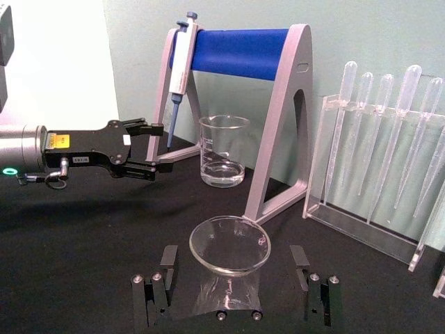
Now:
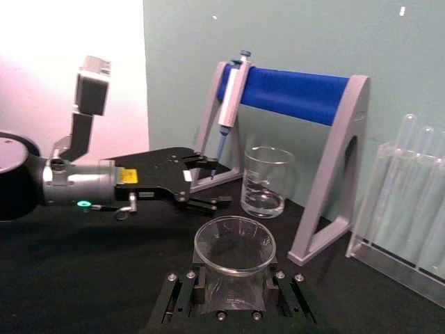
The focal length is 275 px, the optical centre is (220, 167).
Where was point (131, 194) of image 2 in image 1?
[63, 159]
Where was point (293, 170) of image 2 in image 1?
[254, 139]
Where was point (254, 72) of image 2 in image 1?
[203, 35]
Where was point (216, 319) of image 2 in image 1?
on the gripper
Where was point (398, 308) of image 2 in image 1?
[347, 260]
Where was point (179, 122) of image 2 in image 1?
[145, 102]
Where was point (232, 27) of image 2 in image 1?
out of view
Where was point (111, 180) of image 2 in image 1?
[37, 144]
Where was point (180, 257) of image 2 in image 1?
[129, 227]
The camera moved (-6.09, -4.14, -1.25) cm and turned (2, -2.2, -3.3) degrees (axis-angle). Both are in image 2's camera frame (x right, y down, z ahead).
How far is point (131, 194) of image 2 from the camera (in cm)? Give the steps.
Same point in image 1: (63, 159)
Lens distortion: small
With the camera's turn undone = (63, 159) rotated by (-2, 2.2, 3.3) degrees = (77, 160)
Shift in x = 77 - 131 = -54 px
Pixels from centre = 77 - 220 = -143 px
Depth = (focal length × move right - pixels from centre × move ahead) / shift = (275 × (-6.09) - (-143) × (-1.25)) / (-54) = (-1674.75 - 178.75) / (-54) = -1853.5 / (-54) = 34.3 cm
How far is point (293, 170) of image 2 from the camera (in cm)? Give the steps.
Same point in image 1: (254, 139)
Lens distortion: small
With the camera's turn undone = (254, 139) rotated by (-2, 2.2, 3.3) degrees = (266, 151)
Shift in x = 266 - 293 = -27 px
Pixels from centre = 266 - 220 = 46 px
Depth = (focal length × move right - pixels from centre × move ahead) / shift = (275 × (-6.09) - 46 × (-1.25)) / (-27) = (-1674.75 - (-57.5)) / (-27) = -1617.25 / (-27) = 59.9 cm
